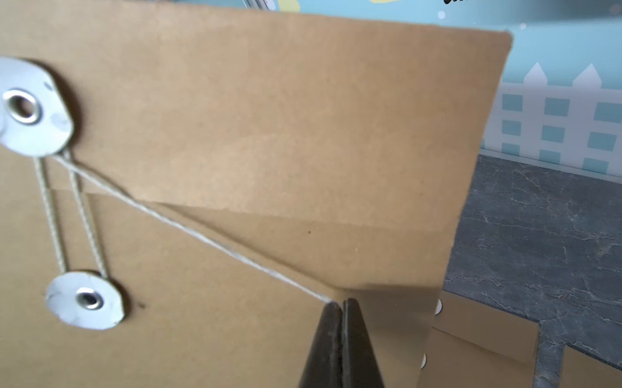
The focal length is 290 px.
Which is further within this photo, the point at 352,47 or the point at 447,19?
the point at 447,19

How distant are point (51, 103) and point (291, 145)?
0.197ft

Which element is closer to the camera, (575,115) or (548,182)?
(575,115)

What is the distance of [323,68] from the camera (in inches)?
2.58

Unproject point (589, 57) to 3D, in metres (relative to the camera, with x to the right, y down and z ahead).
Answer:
(0.359, -0.163, 0.328)

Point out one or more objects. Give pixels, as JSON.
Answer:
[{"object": "string", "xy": [199, 233]}]

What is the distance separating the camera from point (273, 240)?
0.089 metres

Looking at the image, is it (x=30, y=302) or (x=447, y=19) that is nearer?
(x=30, y=302)

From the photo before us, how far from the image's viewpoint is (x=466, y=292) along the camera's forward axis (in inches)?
15.69

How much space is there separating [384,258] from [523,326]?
0.371 metres

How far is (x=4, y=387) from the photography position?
144mm

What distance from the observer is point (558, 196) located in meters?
0.409

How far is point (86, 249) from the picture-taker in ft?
0.330

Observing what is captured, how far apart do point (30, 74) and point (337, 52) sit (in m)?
0.074

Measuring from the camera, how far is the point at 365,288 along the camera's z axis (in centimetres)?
9.2

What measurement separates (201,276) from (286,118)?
5.7cm

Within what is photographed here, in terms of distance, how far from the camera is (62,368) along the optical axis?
133mm

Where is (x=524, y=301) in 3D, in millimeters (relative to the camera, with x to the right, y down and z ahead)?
(271, 126, 362)
